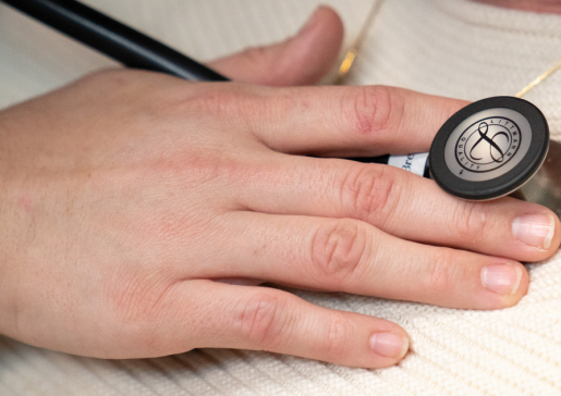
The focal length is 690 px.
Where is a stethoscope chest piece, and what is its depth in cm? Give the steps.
Position in the image: (489, 148)
Edge pixels: (433, 177), (545, 118)
Apparent size = sqrt((545 - 433)^2 + (177 - 118)^2) = 127 px
True size ≈ 3.5 cm
Distance = focal length * true size / apparent size = 690 * 3.5 / 127 = 19.0 cm
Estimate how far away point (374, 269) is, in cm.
20.2
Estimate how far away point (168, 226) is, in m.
0.214
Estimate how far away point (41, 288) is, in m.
0.217
